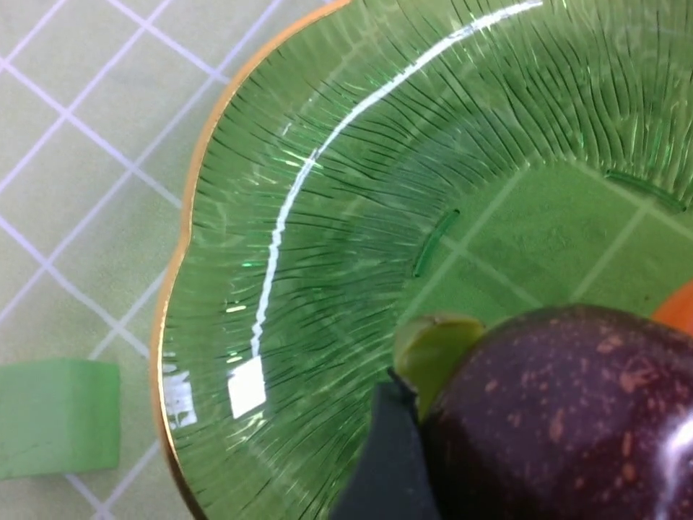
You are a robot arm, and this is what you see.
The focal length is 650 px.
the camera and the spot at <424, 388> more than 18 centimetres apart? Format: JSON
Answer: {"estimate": false}
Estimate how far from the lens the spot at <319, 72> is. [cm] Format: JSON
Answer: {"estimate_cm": 23}
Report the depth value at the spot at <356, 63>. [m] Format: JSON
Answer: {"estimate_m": 0.23}
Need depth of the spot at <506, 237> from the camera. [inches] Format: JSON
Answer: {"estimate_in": 9}
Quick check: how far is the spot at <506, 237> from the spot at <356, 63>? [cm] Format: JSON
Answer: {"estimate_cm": 8}
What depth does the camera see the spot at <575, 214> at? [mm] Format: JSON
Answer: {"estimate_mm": 235}
